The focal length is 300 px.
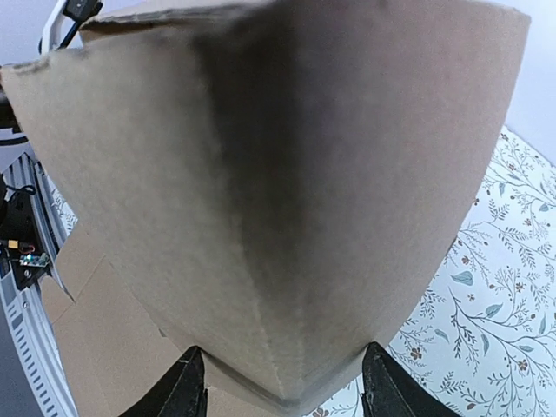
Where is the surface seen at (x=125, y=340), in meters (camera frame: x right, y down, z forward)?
(-0.174, 0.151, 0.281)

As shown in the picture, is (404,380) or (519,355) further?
(519,355)

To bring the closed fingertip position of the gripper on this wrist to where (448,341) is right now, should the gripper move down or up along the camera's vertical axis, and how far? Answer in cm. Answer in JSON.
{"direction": "down", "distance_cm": 10.2}

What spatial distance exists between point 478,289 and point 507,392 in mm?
142

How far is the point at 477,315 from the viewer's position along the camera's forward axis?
0.947 feet

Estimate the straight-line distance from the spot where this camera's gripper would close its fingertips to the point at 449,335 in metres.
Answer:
0.29

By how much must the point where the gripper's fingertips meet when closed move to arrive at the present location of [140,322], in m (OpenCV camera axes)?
(-0.156, 0.076, 0.196)

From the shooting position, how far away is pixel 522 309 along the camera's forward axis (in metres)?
0.28

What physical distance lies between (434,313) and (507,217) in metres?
0.20

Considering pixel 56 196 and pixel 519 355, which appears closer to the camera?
pixel 519 355

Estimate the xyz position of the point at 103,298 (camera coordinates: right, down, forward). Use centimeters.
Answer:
(-21.2, 11.0, 30.3)

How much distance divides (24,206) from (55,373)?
27.8 cm

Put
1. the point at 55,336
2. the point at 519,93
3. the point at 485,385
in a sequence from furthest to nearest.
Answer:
the point at 519,93, the point at 55,336, the point at 485,385

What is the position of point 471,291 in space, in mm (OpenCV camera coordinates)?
(238, 105, 305)

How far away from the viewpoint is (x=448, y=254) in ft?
1.09

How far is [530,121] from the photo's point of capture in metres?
0.40

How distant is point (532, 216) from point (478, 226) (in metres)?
0.13

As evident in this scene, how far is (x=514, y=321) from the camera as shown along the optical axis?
27.8 centimetres

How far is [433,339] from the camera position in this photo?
0.28 m

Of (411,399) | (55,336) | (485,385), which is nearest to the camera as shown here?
(411,399)

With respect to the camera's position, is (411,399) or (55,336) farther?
(55,336)

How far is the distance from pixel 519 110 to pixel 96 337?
761 millimetres

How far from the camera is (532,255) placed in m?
0.32

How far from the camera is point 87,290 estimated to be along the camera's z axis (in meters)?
0.31

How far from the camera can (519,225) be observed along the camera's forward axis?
34.4 cm

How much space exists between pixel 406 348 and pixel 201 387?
0.27 m

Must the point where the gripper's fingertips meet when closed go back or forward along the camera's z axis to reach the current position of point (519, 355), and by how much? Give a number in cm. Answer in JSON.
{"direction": "forward", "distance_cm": 16.1}
